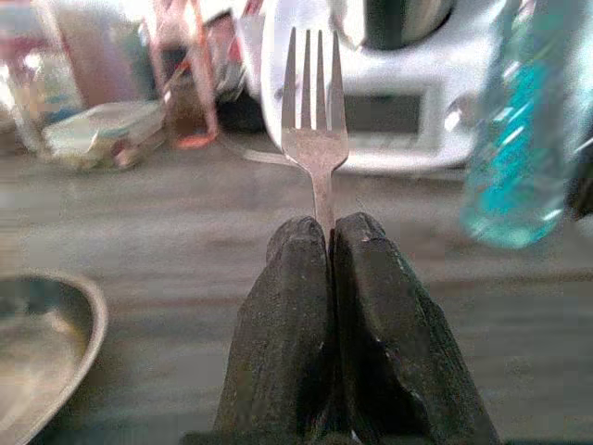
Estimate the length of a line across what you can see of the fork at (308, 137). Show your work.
Actual size ~ 2.2 cm
Edges: (282, 137), (346, 137)
Size in pixels = 346 - 282 = 64 px
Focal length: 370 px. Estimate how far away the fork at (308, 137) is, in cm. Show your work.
Distance = focal length * actual size / size in pixels = 370 * 2.2 / 64 = 12.7 cm
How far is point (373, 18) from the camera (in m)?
0.391
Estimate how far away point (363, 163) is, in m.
0.401
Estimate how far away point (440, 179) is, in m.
0.401
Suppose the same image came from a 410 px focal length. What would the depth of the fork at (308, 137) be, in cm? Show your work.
Distance = focal length * actual size / size in pixels = 410 * 2.2 / 64 = 14.1 cm
